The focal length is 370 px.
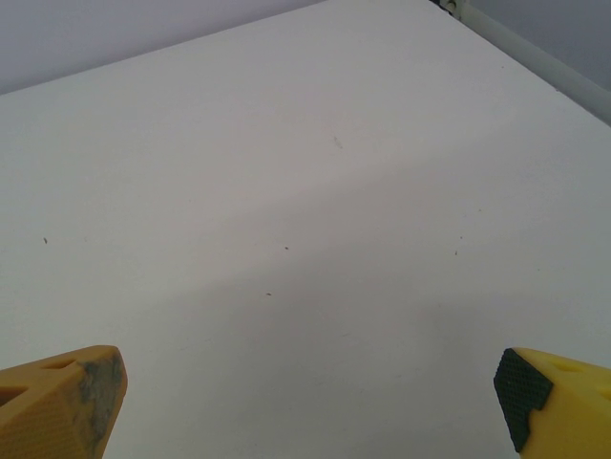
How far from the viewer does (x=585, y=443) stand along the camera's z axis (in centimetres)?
6.6

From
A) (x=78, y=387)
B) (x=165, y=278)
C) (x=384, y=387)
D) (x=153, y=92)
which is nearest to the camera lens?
(x=78, y=387)

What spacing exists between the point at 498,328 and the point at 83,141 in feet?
1.06

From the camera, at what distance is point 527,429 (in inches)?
3.24

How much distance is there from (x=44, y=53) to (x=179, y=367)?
38.3cm

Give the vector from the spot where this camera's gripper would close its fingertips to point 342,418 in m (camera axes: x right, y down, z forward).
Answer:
(0.013, 0.039, 0.053)

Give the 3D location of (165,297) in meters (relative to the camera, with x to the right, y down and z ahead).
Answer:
(-0.074, 0.036, 0.195)

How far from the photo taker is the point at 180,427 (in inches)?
6.04

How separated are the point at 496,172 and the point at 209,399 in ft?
0.63

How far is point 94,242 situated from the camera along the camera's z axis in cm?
22.8

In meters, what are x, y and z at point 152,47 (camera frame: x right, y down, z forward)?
(-0.169, -0.197, 0.403)

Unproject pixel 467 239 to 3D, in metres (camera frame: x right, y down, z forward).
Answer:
(0.081, 0.005, 0.189)

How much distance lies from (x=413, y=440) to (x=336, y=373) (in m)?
0.04

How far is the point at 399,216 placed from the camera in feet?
0.67

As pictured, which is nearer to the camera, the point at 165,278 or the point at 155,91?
the point at 165,278

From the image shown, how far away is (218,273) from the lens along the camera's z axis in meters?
0.20

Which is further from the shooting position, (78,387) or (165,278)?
(165,278)

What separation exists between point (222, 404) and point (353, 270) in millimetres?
86

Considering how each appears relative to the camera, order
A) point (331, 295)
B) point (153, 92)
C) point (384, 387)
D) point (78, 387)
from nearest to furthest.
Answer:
point (78, 387)
point (384, 387)
point (331, 295)
point (153, 92)

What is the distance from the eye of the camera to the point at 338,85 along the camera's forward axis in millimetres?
296

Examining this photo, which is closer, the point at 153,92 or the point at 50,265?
the point at 50,265

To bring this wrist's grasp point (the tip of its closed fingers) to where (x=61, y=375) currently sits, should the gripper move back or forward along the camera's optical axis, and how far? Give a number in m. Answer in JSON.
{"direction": "back", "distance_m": 0.019}

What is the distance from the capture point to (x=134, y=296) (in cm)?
19.8

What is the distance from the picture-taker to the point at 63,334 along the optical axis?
0.625 ft

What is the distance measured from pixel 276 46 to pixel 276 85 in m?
0.07

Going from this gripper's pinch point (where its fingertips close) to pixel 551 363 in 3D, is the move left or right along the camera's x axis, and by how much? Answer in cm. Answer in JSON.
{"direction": "right", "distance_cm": 5.2}

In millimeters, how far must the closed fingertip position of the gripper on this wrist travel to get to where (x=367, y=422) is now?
68
